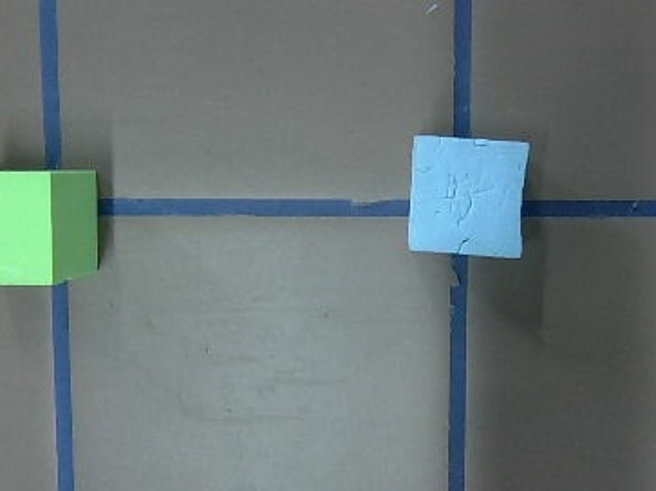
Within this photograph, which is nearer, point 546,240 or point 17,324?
point 546,240

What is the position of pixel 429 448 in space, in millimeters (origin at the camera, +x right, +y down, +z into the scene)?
(61, 123, 502)

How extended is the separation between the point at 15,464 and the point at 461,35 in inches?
14.84

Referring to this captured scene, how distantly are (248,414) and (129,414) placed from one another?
2.90 inches

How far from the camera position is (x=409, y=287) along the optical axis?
496 mm

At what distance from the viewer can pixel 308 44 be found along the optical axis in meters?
0.490

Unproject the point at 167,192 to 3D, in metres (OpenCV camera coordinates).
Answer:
(-0.095, -0.032, 0.508)

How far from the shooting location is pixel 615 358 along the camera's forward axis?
485mm

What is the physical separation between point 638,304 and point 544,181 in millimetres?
92

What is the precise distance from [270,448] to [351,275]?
11.8 cm

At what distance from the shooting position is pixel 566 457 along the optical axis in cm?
49.3

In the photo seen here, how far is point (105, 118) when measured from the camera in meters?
0.508

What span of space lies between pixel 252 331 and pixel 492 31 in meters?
0.226

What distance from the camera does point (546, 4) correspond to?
47.3cm

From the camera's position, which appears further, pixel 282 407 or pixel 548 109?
pixel 282 407

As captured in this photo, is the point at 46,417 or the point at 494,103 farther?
the point at 46,417

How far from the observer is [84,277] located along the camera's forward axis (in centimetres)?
51.8

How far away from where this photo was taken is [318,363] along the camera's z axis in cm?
50.6

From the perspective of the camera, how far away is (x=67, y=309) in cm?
52.1

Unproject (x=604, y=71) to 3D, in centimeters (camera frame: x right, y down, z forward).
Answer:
(15.8, -10.0, 47.2)

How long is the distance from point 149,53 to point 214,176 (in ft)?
0.263
